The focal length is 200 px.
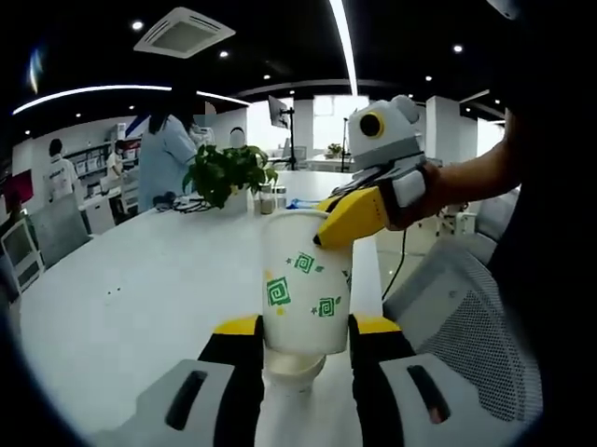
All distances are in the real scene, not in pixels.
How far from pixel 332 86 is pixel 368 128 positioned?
5.853m

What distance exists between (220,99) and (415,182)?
6.204 metres

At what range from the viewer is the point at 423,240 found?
85.53 inches

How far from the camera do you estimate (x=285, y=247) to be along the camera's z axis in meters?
0.116

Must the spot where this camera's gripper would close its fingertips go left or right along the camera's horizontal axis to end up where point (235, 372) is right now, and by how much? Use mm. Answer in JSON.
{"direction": "left", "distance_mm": 22}

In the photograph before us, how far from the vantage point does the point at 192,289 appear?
1.214 feet

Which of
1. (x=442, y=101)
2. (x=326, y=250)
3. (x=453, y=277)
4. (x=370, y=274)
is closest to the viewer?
(x=326, y=250)

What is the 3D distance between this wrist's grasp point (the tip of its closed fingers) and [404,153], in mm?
164

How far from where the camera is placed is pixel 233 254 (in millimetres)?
515

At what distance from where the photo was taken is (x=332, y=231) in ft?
0.374

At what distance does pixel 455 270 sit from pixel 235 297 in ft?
1.321

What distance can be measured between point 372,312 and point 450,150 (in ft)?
16.641

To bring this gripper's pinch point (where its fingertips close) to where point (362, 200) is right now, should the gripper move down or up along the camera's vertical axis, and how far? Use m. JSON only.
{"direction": "up", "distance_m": 0.064}

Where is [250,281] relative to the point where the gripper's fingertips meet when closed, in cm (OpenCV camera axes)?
(-11.4, 8.0, 28.9)

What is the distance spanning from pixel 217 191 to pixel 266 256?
68.1 centimetres

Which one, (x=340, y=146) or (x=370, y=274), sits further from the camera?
(x=340, y=146)

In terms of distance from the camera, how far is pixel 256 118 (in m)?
5.412

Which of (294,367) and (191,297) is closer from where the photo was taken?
(294,367)

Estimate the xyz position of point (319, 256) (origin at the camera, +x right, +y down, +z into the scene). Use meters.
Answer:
(0.009, 0.020, 0.114)

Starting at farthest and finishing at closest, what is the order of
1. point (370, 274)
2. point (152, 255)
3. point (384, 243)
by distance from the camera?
1. point (384, 243)
2. point (152, 255)
3. point (370, 274)

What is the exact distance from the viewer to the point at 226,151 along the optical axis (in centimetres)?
71.5

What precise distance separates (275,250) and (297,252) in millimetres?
14

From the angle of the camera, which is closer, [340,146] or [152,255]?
[152,255]

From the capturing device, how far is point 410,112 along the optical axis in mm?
165

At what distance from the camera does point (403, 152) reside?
16.9 cm

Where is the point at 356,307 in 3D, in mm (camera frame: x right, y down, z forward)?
(100, 159, 336)

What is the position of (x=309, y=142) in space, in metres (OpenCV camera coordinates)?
(0.177, -2.390, 5.546)
